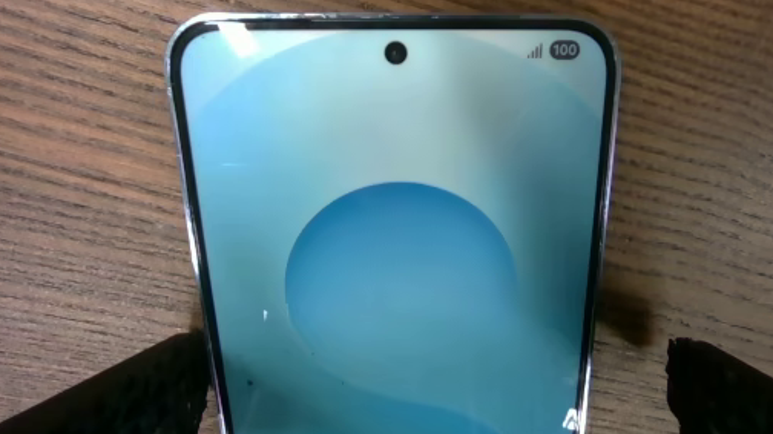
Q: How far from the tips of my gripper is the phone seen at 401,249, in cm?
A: About 2.5 cm
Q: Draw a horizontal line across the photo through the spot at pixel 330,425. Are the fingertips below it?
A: No
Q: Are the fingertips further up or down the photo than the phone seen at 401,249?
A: Down
